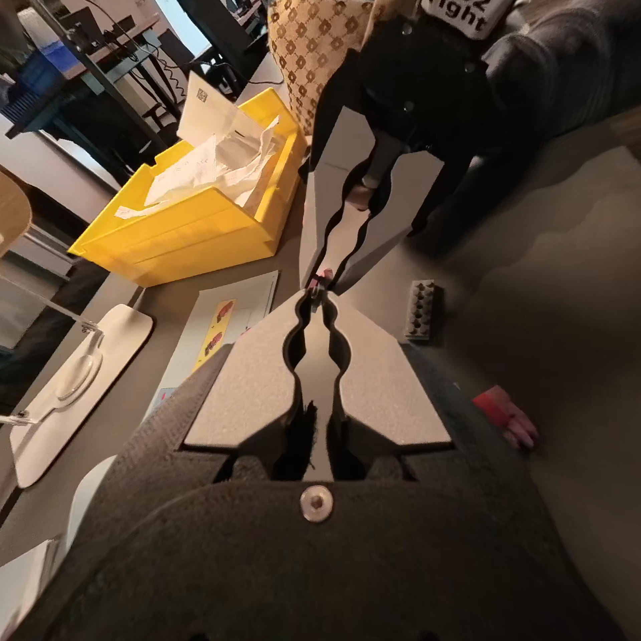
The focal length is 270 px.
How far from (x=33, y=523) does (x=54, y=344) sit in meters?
2.984

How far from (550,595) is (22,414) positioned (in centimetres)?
52.2

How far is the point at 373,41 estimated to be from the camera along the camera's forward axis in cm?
14.6

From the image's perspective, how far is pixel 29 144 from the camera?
354.7 centimetres

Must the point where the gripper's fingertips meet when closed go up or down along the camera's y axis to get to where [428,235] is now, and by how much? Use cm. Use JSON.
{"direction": "up", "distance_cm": 6.0}

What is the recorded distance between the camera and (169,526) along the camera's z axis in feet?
0.154

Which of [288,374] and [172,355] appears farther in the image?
[172,355]

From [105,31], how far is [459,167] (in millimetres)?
2769

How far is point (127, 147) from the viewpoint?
7.176 feet

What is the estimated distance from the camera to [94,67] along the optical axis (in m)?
0.612

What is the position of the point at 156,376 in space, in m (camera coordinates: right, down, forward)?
(-0.184, 0.062, 0.302)

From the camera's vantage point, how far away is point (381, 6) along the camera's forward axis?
31.9cm

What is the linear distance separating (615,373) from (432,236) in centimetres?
15.0

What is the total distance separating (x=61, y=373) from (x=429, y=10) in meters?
0.571

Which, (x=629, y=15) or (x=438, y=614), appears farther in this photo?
(x=629, y=15)

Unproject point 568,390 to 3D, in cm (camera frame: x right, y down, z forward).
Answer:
(12.9, 3.7, 14.0)

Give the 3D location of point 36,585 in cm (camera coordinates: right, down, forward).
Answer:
(-23.2, 21.7, 22.0)

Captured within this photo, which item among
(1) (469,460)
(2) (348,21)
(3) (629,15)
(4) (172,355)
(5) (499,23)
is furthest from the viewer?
(2) (348,21)

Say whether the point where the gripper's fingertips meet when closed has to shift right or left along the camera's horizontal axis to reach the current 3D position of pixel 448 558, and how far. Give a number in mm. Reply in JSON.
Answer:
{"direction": "right", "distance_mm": 21}

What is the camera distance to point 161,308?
380 mm

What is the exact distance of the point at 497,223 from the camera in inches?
8.35

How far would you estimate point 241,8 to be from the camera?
3.317m

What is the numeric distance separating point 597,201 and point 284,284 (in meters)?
0.256

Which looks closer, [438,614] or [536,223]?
[438,614]

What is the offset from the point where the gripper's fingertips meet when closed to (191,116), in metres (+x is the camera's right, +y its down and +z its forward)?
(-0.174, -0.259, 0.209)

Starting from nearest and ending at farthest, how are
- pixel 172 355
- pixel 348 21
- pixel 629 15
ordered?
pixel 629 15, pixel 172 355, pixel 348 21

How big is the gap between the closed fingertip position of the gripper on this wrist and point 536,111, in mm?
235
